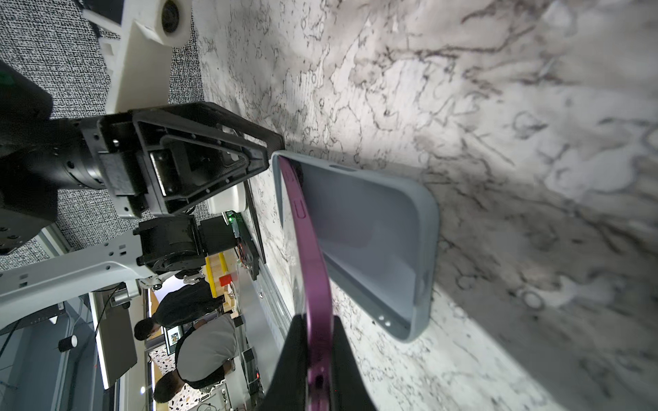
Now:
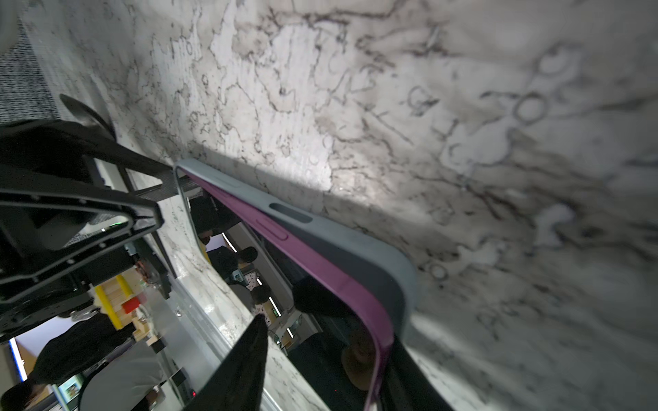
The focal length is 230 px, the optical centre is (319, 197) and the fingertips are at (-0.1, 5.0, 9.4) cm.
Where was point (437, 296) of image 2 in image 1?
[529, 328]
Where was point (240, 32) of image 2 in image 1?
[358, 66]
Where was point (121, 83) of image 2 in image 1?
[256, 103]
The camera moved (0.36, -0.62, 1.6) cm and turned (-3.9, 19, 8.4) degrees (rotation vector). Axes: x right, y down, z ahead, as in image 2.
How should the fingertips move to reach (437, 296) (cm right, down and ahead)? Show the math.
Same point in image 1: (529, 328)
Lens distortion: small
With the camera's turn undone = (529, 328) rotated by (3.9, -19, -8.4) degrees = (426, 265)
Parallax in y = 265 − 296 = -31 px
Pixels from centre = 265 − 197 = 68 px
Depth = (focal length × move down − pixels from centre × move ahead) / parallax = (230 × (-0.62) − 68 × 1.6) / (-31) = (-142.6 − 108.8) / (-31) = -251.4 / (-31) = 8.1 cm
Right of the camera ≈ 4.2 cm
Down from the camera ≈ 3.3 cm
From the fingertips = (right, down, depth) − fingertips = (4.2, 3.3, 8.1) − (-0.1, 5.0, 9.4) = (4.3, -1.7, -1.3) cm
Between the fingers? no
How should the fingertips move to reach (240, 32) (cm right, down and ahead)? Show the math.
Same point in image 1: (358, 66)
Lens distortion: small
With the camera's turn undone = (358, 66) rotated by (3.9, -19, -8.4) degrees = (259, 44)
Parallax in x = 259 − 240 = 19 px
Pixels from centre = 259 − 319 = -60 px
Depth = (focal length × move right − pixels from centre × move ahead) / parallax = (230 × 0.36 − (-60) × 1.6) / 19 = (82.8 − (-96)) / 19 = 178.8 / 19 = 9.4 cm
Right of the camera ≈ -3.2 cm
Down from the camera ≈ -6.4 cm
From the fingertips = (right, down, depth) − fingertips = (-3.2, -6.4, 9.4) − (-0.1, 5.0, 9.4) = (-3.1, -11.4, 0.0) cm
Between the fingers? no
